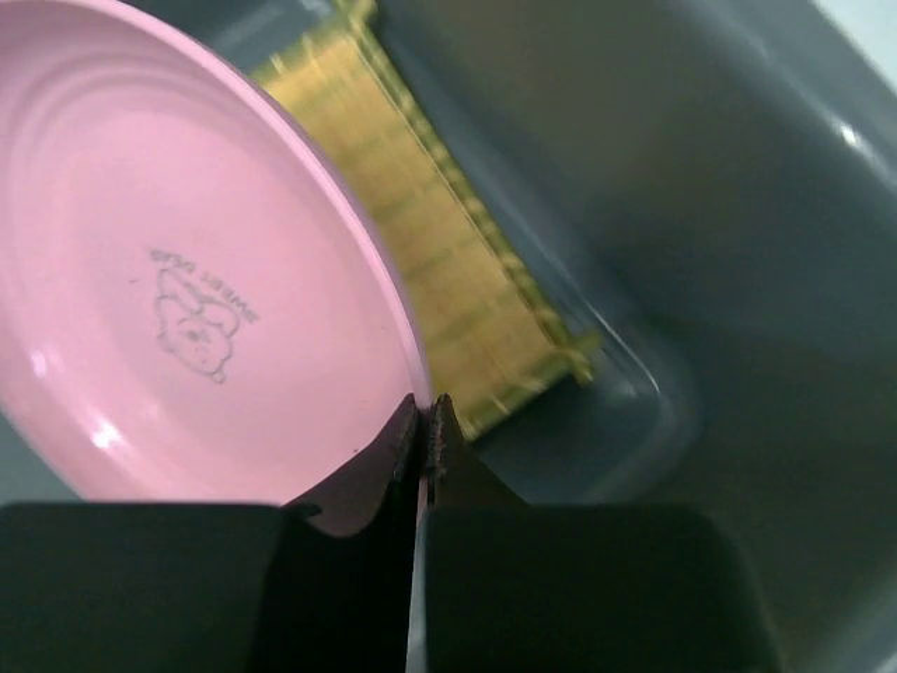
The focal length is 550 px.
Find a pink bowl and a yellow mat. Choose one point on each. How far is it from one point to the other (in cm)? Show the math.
Pink bowl: pixel (182, 309), depth ≈ 16.5 cm
Yellow mat: pixel (449, 281), depth ≈ 25.5 cm
Difference across the image ≈ 8.2 cm
Depth difference = 25.5 - 16.5 = 9.0 cm
Total distance = √(difference across the image² + depth difference²) = √(8.2² + 9.0²) = 12.2 cm
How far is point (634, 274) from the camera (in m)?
0.235
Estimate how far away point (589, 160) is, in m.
0.215
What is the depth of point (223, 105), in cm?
12.9
